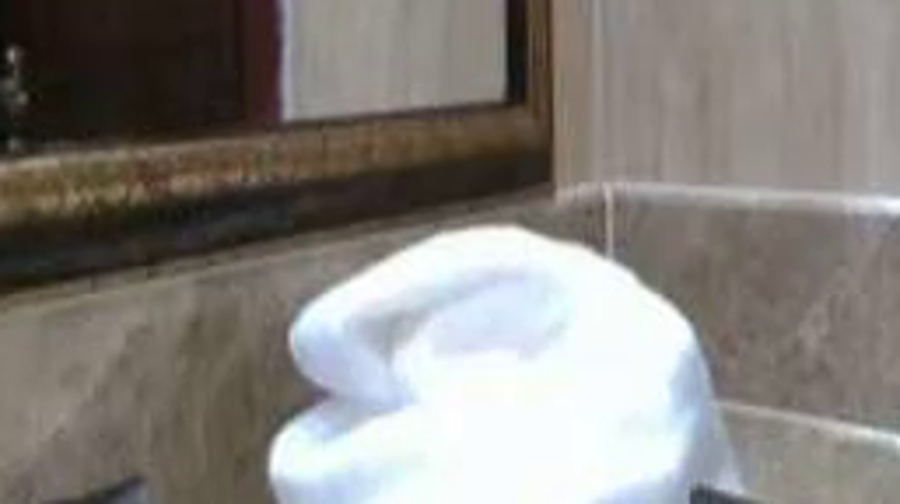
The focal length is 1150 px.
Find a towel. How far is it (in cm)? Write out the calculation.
Location: (509, 442)
Opposite edges: (281, 435), (723, 435)
Span in the image = 723 - 281 = 442 px
Real span ≈ 21.3 cm
Distance from the camera = focal length · real span / span in the image = 1150 · 21.3 / 442 = 55.4 cm
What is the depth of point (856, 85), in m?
0.78
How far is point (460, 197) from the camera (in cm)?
75.0
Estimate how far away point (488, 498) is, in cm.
50.5
